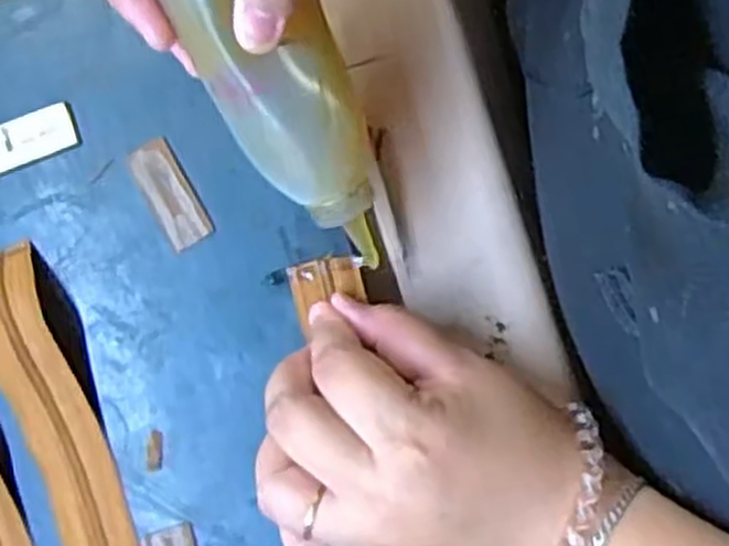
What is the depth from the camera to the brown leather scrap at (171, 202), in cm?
37.9
